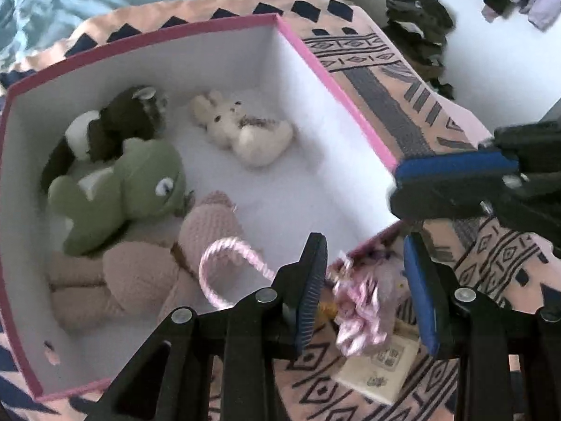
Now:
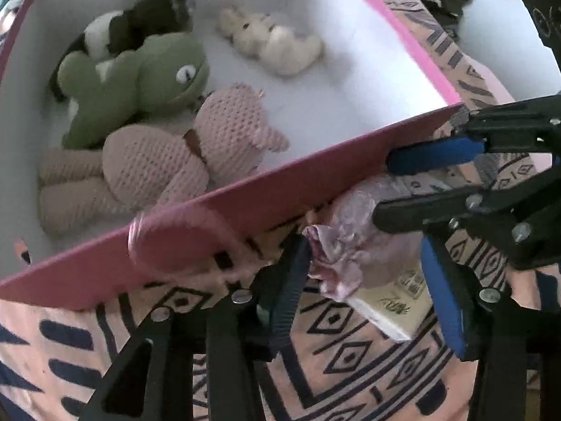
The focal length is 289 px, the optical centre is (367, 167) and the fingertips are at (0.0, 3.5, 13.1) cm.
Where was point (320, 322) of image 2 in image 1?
[310, 394]
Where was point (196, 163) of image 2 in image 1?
[185, 279]
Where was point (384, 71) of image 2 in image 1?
[352, 164]
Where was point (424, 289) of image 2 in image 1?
[400, 360]
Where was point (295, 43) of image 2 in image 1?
[264, 140]
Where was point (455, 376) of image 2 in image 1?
out of view
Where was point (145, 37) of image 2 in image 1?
[124, 141]
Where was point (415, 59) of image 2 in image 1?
[378, 154]
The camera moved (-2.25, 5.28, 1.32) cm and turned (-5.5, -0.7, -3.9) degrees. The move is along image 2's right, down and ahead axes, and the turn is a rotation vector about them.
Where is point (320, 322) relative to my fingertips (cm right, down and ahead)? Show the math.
Match in image 1: (310, 394)
Lens distortion: too large to triangulate
Estimated depth ~ 17.9 cm
Right of the camera ~ -3.3 cm
Down from the camera ~ 10.8 cm
Offset = (right, down, depth) - fingertips = (-3.3, 10.8, 17.9) - (0.0, 3.5, 13.1) = (-3.3, 7.3, 4.8) cm
Between the fingers? no
